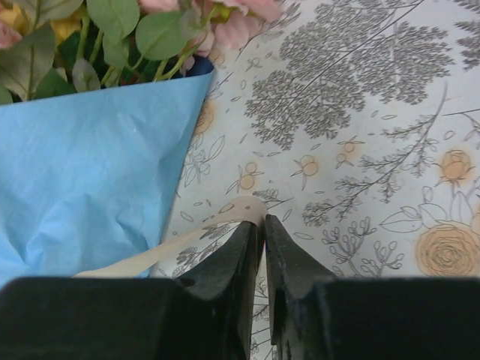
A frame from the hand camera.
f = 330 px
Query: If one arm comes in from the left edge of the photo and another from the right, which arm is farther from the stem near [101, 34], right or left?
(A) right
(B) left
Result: (A) right
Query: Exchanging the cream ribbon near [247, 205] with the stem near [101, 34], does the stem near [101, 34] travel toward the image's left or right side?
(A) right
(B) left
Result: (A) right
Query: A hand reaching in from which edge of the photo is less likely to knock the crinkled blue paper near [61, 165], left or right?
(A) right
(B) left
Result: (A) right
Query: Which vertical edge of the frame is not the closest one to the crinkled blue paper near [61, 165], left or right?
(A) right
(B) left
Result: (A) right
